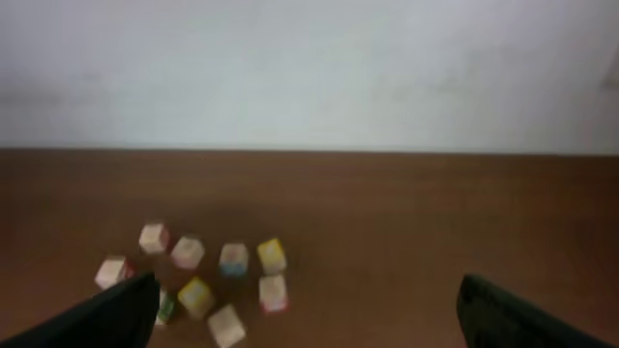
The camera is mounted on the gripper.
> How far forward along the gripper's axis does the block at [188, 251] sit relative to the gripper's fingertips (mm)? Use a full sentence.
Counting only the direction the gripper points, the block at [188, 251] is ahead of the jaw tips by 281 mm.
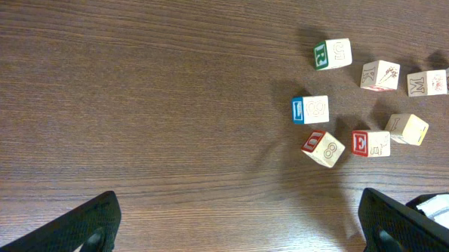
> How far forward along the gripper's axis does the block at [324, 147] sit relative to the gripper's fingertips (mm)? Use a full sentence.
Counting only the direction the gripper points, the block at [324, 147] is ahead of the jaw tips by 161 mm.
